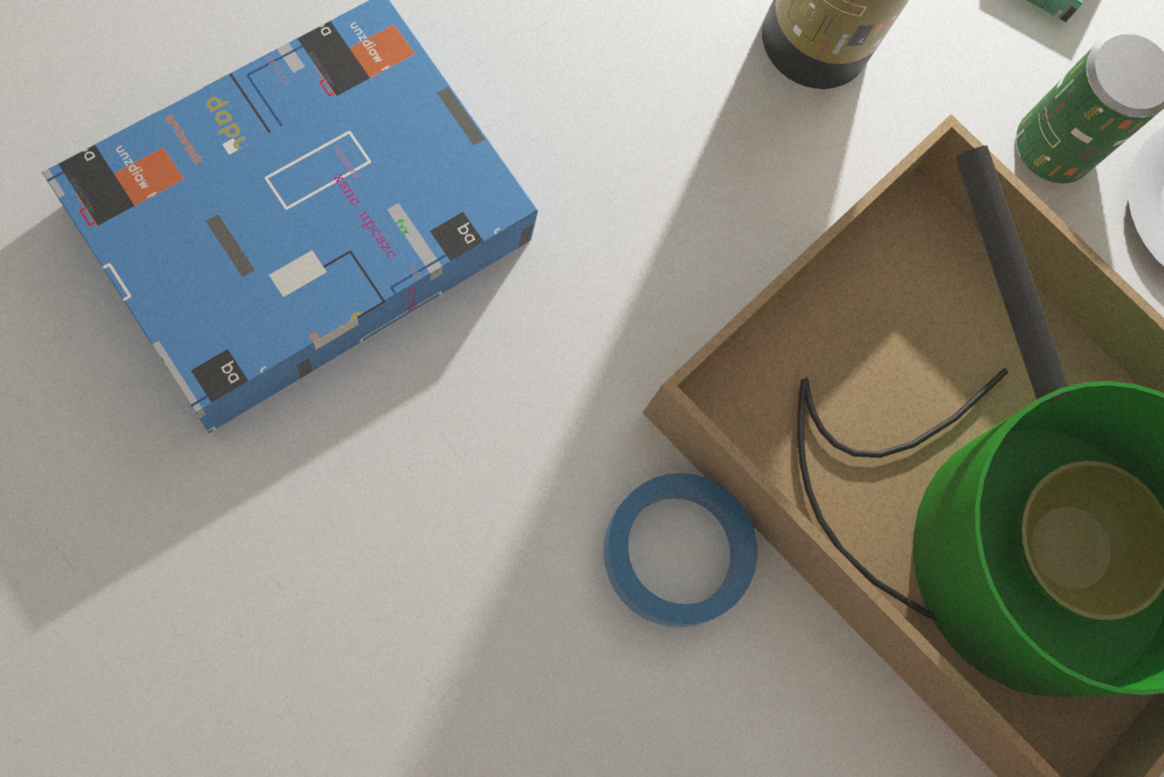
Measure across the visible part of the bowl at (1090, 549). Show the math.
Physical span ≈ 10.8 cm
Endpoints: (1090, 461), (1090, 618)
Span in the image = 618 − 461 = 157 px
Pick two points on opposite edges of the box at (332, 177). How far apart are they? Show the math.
Physical span ≈ 26.4 cm
Endpoints: (125, 302), (460, 101)
Span in the image = √((460 − 125)² + (302 − 101)²) = 391 px
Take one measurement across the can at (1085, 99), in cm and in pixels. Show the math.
Physical span ≈ 6.4 cm
Endpoints: (1063, 77), (1126, 140)
Span in the image = √((1126 − 1063)² + (140 − 77)²) = 89 px
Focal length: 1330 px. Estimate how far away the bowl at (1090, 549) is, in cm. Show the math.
Depth = focal length × physical span / span in the image = 1330 × 10.8 / 157 = 91.5 cm
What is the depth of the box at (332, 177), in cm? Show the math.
Depth = focal length × physical span / span in the image = 1330 × 26.4 / 391 = 89.8 cm
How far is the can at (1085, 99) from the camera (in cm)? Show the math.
Depth = focal length × physical span / span in the image = 1330 × 6.4 / 89 = 95.6 cm
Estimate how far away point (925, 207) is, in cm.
101.4
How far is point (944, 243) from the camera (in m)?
1.008
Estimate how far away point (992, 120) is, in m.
1.045
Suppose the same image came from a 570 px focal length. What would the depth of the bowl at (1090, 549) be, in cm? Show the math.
Depth = focal length × physical span / span in the image = 570 × 10.8 / 157 = 39.2 cm
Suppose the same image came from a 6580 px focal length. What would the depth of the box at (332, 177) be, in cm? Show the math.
Depth = focal length × physical span / span in the image = 6580 × 26.4 / 391 = 444.3 cm
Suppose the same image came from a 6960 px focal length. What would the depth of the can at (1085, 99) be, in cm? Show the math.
Depth = focal length × physical span / span in the image = 6960 × 6.4 / 89 = 500.5 cm
